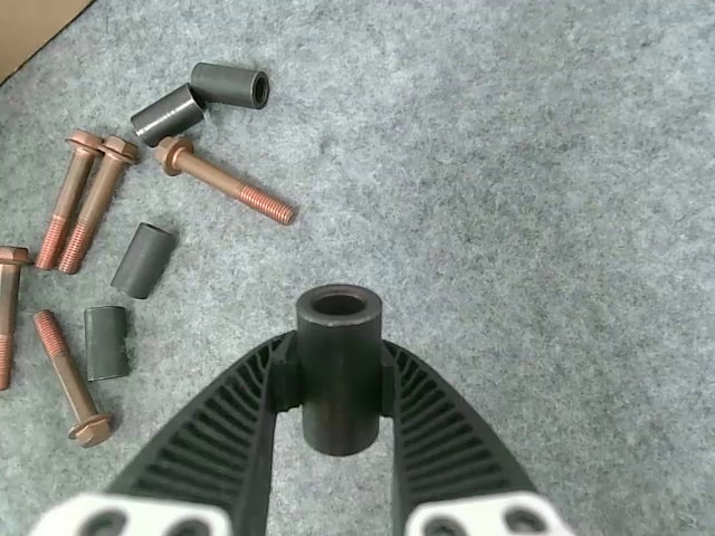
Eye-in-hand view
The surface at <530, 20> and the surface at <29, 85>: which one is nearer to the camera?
surface at <530, 20>
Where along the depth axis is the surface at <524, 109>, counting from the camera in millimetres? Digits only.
227
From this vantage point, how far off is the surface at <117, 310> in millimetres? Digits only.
246
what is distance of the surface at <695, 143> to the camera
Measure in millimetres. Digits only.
210
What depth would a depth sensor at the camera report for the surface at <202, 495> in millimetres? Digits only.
80
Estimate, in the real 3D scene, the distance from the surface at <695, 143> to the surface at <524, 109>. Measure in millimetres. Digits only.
71
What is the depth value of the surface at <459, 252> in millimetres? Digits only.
225
